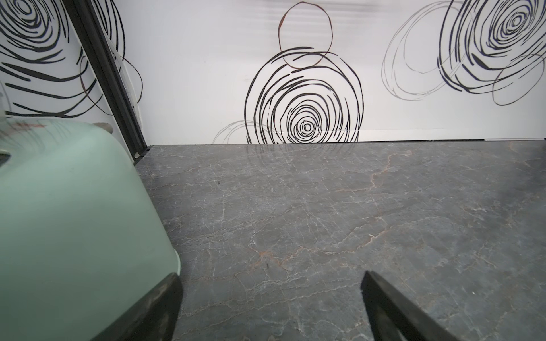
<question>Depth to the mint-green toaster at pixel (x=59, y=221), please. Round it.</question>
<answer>Estimated at 10 cm.</answer>
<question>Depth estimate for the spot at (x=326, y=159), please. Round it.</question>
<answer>Roughly 42 cm.</answer>
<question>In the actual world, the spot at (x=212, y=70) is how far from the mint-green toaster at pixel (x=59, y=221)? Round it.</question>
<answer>41 cm</answer>
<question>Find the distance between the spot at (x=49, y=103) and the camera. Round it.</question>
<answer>The depth is 32 cm.</answer>
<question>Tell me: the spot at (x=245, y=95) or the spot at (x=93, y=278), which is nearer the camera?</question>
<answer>The spot at (x=93, y=278) is nearer.</answer>
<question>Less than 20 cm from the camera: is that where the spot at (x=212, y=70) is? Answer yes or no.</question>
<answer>no</answer>
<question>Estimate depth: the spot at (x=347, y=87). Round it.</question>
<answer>Looks like 48 cm.</answer>
